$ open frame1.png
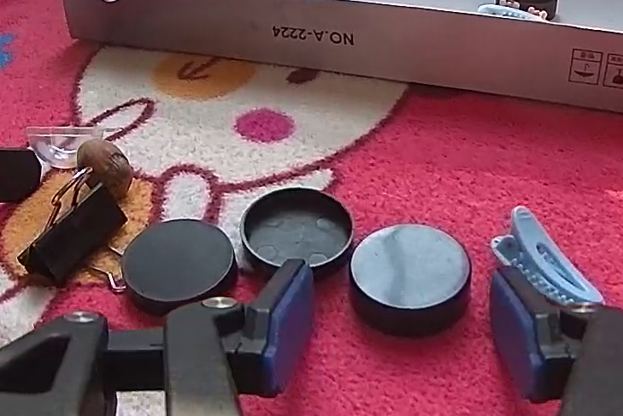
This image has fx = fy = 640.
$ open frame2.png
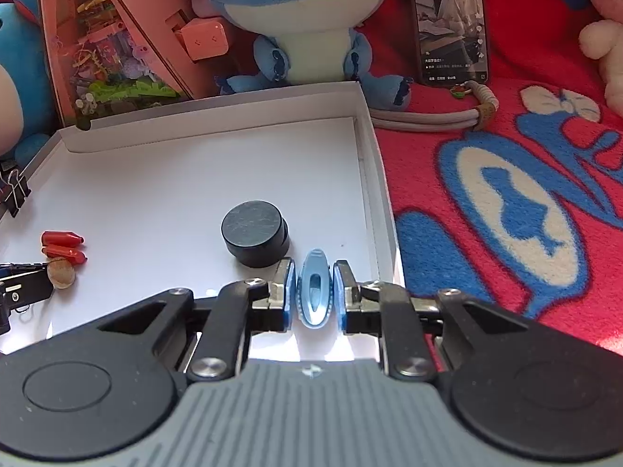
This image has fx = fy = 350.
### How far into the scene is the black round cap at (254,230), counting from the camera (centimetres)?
17.8 cm

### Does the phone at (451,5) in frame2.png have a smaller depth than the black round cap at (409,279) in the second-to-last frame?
no

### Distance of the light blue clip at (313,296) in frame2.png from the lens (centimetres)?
15.4 cm

